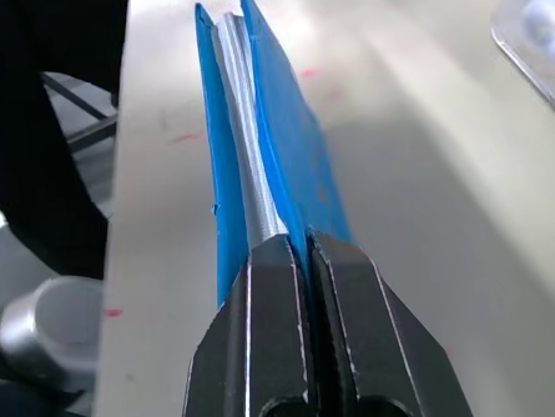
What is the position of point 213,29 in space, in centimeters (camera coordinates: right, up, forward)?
(-2.4, 6.6, 18.3)

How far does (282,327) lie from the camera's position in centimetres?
6.4

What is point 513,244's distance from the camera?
0.167 meters

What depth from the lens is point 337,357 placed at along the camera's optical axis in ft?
0.207

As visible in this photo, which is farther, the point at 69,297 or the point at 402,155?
the point at 69,297

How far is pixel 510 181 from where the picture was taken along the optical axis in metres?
0.183

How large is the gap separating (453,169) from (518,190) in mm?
25

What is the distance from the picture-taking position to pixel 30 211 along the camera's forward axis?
0.835m

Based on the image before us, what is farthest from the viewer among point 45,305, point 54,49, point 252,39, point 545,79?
point 54,49

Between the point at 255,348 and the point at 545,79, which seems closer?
the point at 255,348

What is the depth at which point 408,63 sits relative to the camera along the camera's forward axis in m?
0.252

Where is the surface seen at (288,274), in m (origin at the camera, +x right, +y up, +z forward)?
(0.002, -0.010, 0.073)

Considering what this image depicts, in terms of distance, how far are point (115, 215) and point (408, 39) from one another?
181 mm

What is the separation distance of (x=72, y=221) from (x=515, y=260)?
0.829 meters

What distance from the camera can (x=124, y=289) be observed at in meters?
0.221

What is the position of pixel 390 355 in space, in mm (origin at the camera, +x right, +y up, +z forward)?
(14, -18, 62)

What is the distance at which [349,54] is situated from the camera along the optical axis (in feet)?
0.902

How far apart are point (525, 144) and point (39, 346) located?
336mm

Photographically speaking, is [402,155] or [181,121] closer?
[402,155]

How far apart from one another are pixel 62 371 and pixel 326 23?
1.000 feet

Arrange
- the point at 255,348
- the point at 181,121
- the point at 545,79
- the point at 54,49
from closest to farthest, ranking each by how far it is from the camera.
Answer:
1. the point at 255,348
2. the point at 545,79
3. the point at 181,121
4. the point at 54,49

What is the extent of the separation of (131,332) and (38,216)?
0.733 meters

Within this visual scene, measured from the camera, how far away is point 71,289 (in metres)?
0.399
